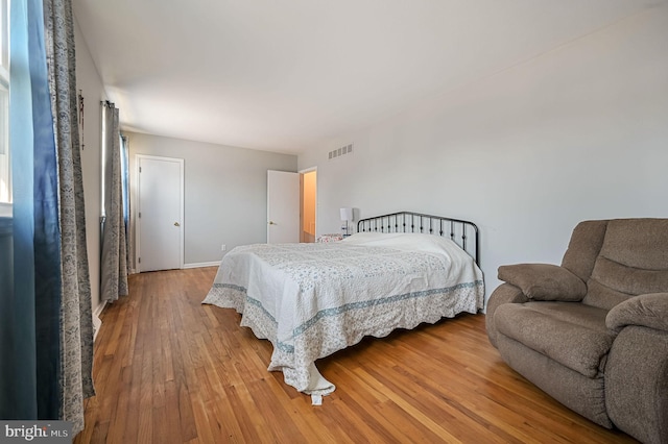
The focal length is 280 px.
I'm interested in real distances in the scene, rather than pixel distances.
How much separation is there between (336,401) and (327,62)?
2.71m

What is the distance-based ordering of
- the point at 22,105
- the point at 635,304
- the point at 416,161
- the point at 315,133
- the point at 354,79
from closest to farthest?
the point at 22,105 < the point at 635,304 < the point at 354,79 < the point at 416,161 < the point at 315,133

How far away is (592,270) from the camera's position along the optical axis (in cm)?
195

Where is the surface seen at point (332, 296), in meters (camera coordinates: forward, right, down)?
(1.91, -0.01, 0.51)

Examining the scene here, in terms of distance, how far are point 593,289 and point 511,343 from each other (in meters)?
0.72

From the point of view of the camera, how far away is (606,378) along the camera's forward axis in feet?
4.20

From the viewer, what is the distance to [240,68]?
2703mm

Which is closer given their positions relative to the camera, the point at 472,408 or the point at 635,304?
the point at 635,304

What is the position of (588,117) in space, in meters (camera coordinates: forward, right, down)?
(2.22, 2.03, -0.84)

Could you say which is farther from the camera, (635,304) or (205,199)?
(205,199)

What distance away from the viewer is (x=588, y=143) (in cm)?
222

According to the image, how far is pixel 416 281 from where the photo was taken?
2.41 meters

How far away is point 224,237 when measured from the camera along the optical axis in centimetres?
567

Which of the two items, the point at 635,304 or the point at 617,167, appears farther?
the point at 617,167

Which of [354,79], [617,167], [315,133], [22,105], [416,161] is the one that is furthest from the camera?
[315,133]

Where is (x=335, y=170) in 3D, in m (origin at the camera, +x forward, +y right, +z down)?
(5.21, 0.03, -0.97)

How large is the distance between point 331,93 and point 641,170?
281 centimetres

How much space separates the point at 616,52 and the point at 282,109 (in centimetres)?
329

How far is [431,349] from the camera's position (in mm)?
2178

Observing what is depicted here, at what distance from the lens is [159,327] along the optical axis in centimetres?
253

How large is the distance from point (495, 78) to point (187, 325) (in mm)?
3855

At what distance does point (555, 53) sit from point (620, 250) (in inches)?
68.1

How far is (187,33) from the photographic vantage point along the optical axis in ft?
7.19
